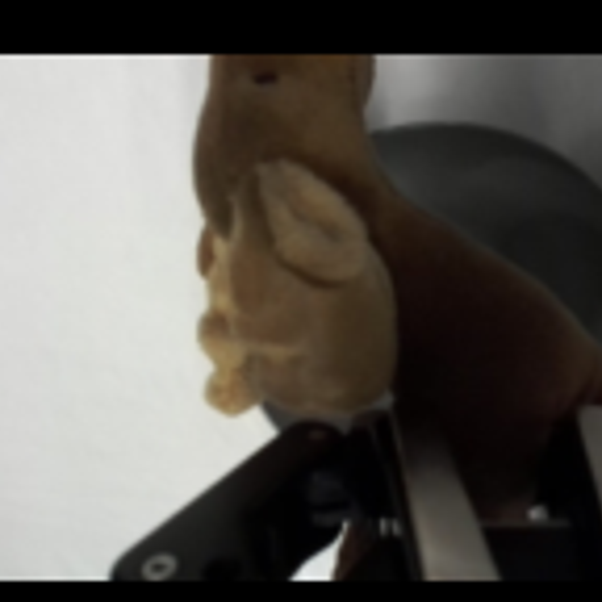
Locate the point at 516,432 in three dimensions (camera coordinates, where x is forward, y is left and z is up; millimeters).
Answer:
(117, -51, -31)

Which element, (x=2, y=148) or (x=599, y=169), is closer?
(x=599, y=169)

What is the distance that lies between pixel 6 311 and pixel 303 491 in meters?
0.31

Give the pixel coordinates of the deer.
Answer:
(369, 298)

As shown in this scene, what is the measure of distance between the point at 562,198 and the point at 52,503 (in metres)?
0.40

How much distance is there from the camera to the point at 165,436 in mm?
339

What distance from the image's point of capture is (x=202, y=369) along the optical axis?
1.033 ft

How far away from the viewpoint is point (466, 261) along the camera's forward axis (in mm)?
114

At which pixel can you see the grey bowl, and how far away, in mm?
(558, 206), 214 mm

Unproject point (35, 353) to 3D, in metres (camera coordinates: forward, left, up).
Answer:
(0.343, 0.175, -0.035)

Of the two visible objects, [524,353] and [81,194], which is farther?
[81,194]

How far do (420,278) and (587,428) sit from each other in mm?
47

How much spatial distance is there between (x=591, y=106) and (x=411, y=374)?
0.595ft

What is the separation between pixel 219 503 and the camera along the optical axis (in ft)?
0.30

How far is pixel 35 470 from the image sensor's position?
1.237 feet

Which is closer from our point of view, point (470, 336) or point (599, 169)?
point (470, 336)

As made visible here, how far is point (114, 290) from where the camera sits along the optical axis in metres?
0.31

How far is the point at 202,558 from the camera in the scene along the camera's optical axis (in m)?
0.08

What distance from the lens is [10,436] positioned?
1.222 feet
